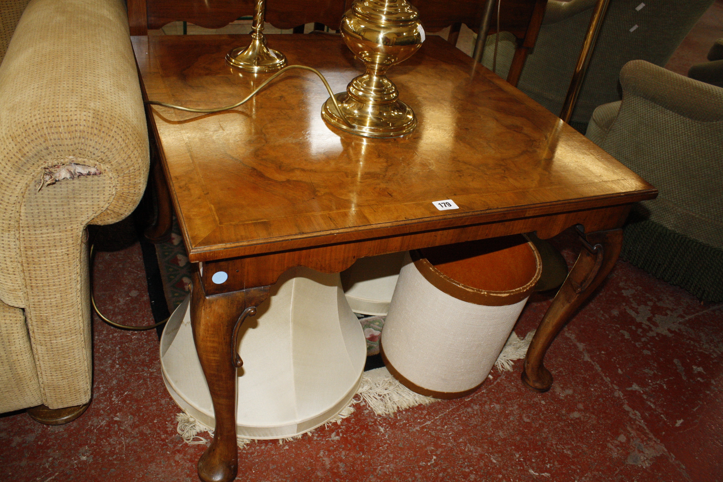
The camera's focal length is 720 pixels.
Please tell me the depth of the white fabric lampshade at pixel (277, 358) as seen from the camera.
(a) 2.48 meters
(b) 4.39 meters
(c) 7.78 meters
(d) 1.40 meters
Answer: (d)
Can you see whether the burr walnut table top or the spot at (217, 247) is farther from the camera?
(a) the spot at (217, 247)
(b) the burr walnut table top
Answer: (b)
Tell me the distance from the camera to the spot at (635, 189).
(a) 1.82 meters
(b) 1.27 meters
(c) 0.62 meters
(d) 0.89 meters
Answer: (b)
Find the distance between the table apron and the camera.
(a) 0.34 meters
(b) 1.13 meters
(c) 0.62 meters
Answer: (b)
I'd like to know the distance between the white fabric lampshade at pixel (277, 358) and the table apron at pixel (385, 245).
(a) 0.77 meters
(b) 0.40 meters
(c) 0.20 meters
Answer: (b)
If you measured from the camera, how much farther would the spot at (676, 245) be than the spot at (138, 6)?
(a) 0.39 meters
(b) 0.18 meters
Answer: (a)
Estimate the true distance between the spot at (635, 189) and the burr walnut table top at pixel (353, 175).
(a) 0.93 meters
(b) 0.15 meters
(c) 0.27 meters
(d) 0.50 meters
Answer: (d)
